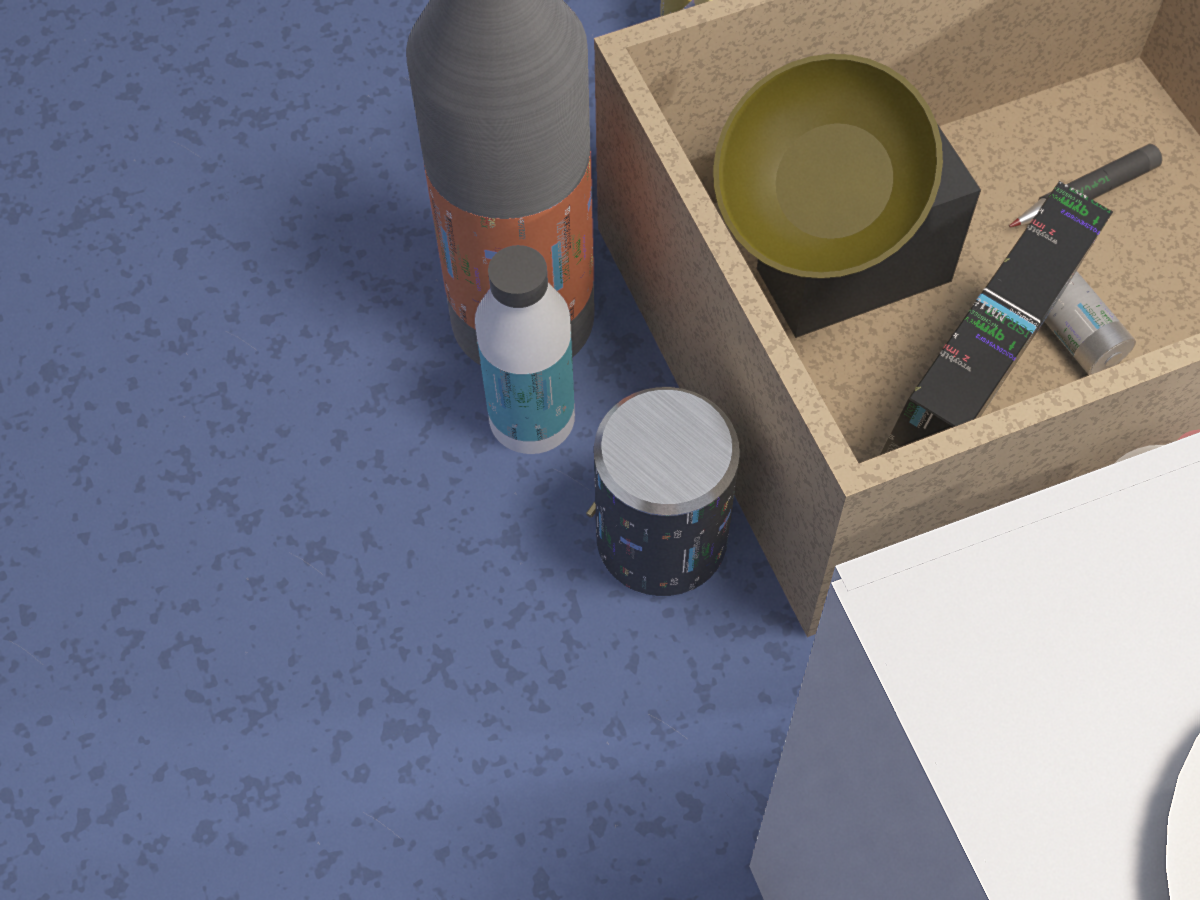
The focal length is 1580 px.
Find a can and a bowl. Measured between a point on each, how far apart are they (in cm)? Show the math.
Can: at (664, 490), depth ≈ 78.7 cm
Bowl: at (828, 165), depth ≈ 87.9 cm
Offset across the image ≈ 20.2 cm
Depth offset = 87.9 − 78.7 = 9.2 cm
Total distance = √(offset across the image² + depth offset²) = √(20.2² + 9.2²) = 22.2 cm
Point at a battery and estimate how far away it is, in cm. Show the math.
Pixel: (1089, 328)
Edge pixels: (1064, 345), (1108, 308)
Size in the image = √((1108 − 1064)² + (345 − 308)²) = 57 px
Real size ≈ 3.3 cm
Depth = focal length × real size / size in the image = 1580 × 3.3 / 57 = 91.5 cm
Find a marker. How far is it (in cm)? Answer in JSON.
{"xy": [1105, 177], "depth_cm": 99.2}
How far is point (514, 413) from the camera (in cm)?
88.4
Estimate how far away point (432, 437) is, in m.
0.929
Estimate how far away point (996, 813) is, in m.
0.459
